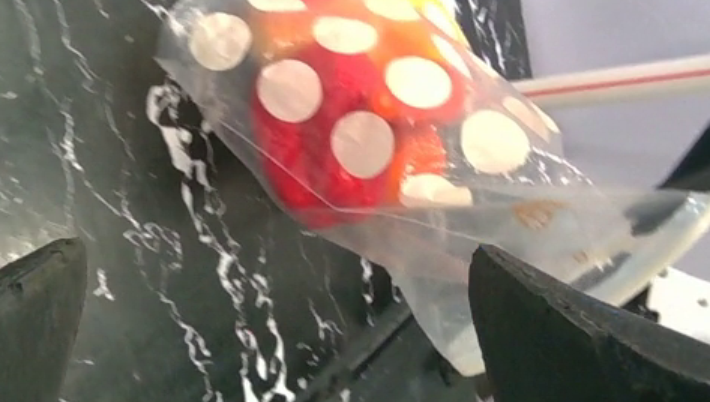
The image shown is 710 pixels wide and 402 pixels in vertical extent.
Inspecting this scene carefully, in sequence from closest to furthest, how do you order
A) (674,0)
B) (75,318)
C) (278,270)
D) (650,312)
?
1. (75,318)
2. (278,270)
3. (650,312)
4. (674,0)

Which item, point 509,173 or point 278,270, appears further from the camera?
point 278,270

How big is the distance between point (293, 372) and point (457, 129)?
8.54 inches

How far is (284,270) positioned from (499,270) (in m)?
0.297

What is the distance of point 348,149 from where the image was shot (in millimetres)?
289

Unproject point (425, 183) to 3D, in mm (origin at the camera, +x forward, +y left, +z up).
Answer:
(283, -29, 8)

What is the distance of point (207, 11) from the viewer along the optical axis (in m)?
0.306

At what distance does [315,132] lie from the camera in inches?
11.56

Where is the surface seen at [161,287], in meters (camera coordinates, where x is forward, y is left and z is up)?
(0.335, 0.102, -0.045)

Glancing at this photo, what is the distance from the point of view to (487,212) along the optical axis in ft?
0.923

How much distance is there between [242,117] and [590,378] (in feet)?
0.771

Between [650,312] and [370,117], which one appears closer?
[370,117]

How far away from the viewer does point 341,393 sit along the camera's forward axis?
0.470 metres

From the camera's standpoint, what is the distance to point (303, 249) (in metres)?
0.432

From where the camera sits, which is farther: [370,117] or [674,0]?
[674,0]

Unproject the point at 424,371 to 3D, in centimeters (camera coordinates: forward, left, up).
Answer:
(56.2, -5.6, -14.3)

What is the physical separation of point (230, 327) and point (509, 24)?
49.4cm

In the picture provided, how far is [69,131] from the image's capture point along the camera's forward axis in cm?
29.0

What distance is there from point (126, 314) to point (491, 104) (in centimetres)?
20.2

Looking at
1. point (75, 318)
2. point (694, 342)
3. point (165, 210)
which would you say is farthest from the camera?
point (165, 210)

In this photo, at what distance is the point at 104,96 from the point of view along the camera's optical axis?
1.003 ft

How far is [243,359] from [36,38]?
214 millimetres

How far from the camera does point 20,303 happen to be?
10.7 centimetres
